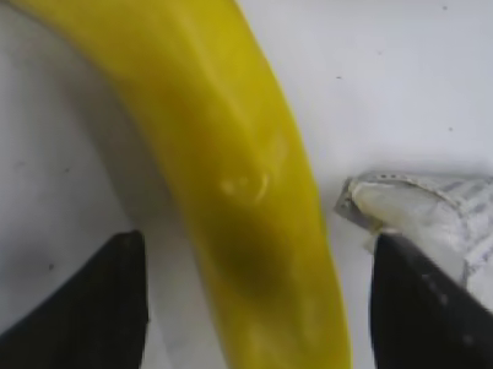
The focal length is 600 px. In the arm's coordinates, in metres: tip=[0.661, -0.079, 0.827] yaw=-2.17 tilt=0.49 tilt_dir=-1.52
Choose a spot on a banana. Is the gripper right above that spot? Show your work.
Banana: at (221, 162)
Going straight down, the gripper lands at: (226, 265)
Error right in the image ≈ -0.003 m
Error up in the image ≈ 0.024 m
Image right, in the arm's axes = (cos(yaw), sin(yaw)) = (cos(-2.17), sin(-2.17)) = (-0.564, -0.826)
Image up, in the arm's axes = (-sin(yaw), cos(yaw)) = (0.826, -0.564)
Move = error right · image right + error up · image up = -0.003 · (-0.564, -0.826) + 0.024 · (0.826, -0.564) = (0.022, -0.011) m
Target = tip + move = (0.661, -0.079) + (0.022, -0.011) = (0.683, -0.090) m
Length of the move = √(0.022² + (-0.011)²) = 0.025 m
Lined up (within 0.02 m)? 0.025 ≥ 0.02, so no
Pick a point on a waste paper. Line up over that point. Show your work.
Waste paper: at (455, 212)
Going straight down, the gripper lands at: (226, 265)
Error right in the image ≈ 0.056 m
Error up in the image ≈ 0.010 m
Image right, in the arm's axes = (cos(yaw), sin(yaw)) = (cos(-2.17), sin(-2.17)) = (-0.564, -0.826)
Image up, in the arm's axes = (-sin(yaw), cos(yaw)) = (0.826, -0.564)
Move = error right · image right + error up · image up = 0.056 · (-0.564, -0.826) + 0.010 · (0.826, -0.564) = (-0.023, -0.052) m
Target = tip + move = (0.661, -0.079) + (-0.023, -0.052) = (0.638, -0.131) m
Length of the move = √((-0.023)² + (-0.052)²) = 0.057 m
Already lined up (within 0.02 m)? 0.057 ≥ 0.02, so no
